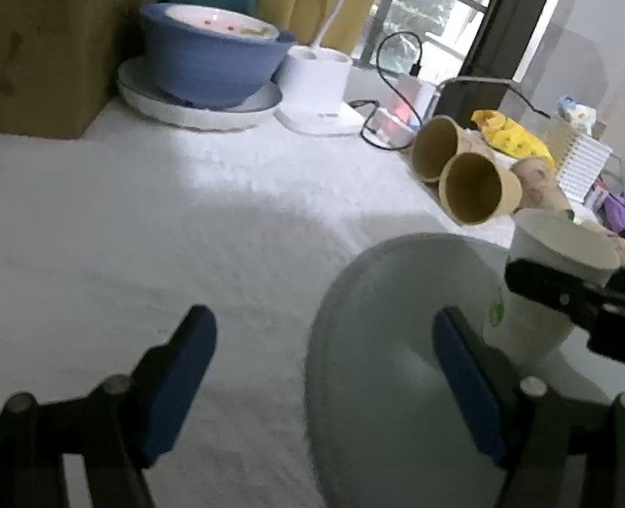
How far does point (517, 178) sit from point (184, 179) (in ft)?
1.069

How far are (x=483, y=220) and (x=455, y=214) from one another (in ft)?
0.109

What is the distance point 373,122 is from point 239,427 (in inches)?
15.95

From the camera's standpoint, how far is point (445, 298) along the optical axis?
0.787 feet

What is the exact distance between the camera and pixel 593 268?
0.143m

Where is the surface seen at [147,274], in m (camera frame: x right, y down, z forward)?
(-0.087, 0.012, 0.181)

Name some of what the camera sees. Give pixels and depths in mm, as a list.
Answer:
- mat (384,309): 215 mm

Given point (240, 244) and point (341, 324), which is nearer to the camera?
point (341, 324)

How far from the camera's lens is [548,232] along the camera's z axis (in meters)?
0.168

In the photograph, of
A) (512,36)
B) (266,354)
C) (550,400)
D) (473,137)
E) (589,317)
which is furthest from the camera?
(512,36)

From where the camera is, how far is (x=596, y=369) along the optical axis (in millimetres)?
224

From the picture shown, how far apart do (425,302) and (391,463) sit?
0.375 ft

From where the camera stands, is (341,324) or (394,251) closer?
(341,324)

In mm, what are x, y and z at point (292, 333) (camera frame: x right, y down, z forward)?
(-10, 41, 186)

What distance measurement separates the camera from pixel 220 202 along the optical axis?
9.61 inches

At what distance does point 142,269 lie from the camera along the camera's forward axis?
0.596 feet

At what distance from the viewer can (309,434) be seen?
0.147 meters

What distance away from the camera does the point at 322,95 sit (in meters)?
0.392
